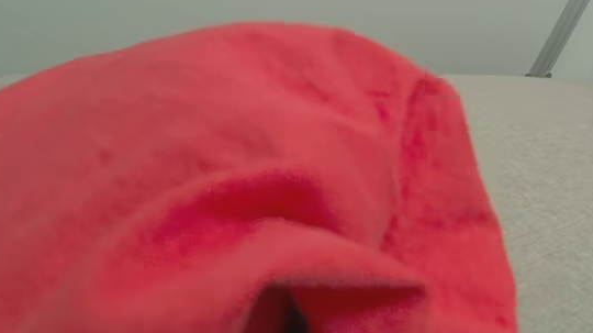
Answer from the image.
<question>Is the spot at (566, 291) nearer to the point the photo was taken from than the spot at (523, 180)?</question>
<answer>yes</answer>
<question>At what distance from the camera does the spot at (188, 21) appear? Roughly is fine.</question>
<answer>The range from the camera to the spot at (188, 21) is 0.67 m.</answer>
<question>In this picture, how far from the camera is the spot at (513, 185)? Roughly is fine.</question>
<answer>From the viewpoint of this photo, the spot at (513, 185) is 0.30 m away.</answer>
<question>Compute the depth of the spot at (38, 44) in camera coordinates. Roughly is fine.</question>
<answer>The spot at (38, 44) sits 0.60 m from the camera.</answer>
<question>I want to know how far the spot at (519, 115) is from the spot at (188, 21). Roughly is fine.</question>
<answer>The Euclidean distance from the spot at (519, 115) to the spot at (188, 21) measures 0.42 m.</answer>
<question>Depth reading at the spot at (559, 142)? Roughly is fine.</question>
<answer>The spot at (559, 142) lies at roughly 0.37 m from the camera.</answer>
